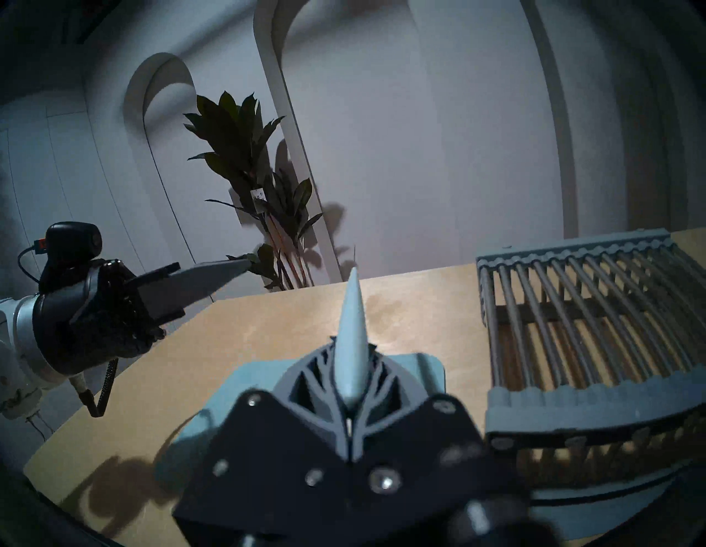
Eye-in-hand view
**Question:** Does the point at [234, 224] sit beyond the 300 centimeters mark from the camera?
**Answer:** no

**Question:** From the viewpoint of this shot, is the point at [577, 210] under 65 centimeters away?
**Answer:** no

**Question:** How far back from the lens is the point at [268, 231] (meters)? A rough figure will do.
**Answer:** Close to 1.53 meters.

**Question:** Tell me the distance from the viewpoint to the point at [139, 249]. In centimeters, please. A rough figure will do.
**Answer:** Roughly 214 centimeters.

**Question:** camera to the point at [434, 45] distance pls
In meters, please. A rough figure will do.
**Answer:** Looks like 1.06 meters.

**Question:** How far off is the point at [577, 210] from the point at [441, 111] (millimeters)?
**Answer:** It comes to 921 millimeters.

